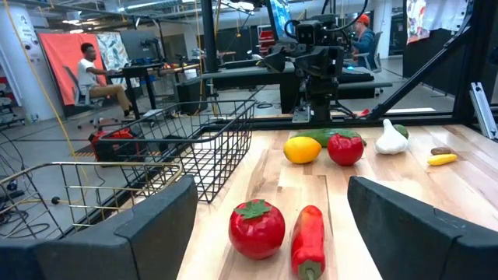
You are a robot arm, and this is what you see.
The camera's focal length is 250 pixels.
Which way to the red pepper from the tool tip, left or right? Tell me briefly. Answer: Right, I think.
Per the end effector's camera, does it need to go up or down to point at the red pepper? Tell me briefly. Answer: Down.
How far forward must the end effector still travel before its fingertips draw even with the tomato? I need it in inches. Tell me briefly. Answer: Looks like 5 in.
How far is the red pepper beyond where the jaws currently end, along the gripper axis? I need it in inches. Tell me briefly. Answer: Roughly 5 in ahead of the tips.
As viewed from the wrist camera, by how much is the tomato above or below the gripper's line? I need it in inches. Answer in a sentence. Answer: Shift 5 in down to line up.
